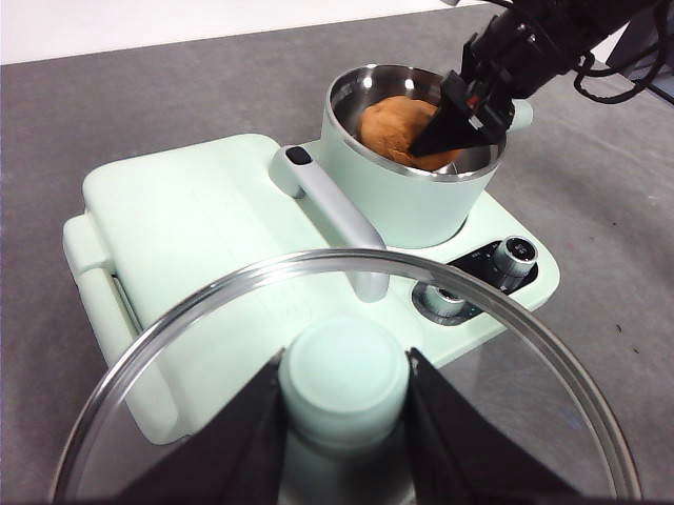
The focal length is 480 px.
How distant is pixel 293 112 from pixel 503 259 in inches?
13.45

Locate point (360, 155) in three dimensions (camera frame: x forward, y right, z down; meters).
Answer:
(0.367, 0.012, -0.075)

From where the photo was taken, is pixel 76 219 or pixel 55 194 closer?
pixel 76 219

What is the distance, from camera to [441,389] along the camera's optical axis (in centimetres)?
9.6

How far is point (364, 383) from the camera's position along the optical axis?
4.15 inches

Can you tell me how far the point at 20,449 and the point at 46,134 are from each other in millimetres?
337

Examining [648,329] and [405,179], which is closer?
[405,179]

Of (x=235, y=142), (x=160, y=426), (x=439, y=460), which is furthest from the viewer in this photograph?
(x=235, y=142)

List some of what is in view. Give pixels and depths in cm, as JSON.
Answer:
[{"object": "potato", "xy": [395, 125], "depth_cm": 41.1}]

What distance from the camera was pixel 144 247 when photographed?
1.091 ft

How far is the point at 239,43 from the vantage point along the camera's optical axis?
2.296ft

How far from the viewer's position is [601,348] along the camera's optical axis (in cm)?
46.2

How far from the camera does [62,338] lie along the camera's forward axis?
37.0 centimetres

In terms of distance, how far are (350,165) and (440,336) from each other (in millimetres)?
149

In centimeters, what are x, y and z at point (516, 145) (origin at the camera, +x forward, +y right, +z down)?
(66.3, 23.7, -14.9)

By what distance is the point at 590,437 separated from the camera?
14.3 centimetres

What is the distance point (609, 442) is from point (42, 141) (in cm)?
56.1

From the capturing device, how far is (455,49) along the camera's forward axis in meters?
0.814
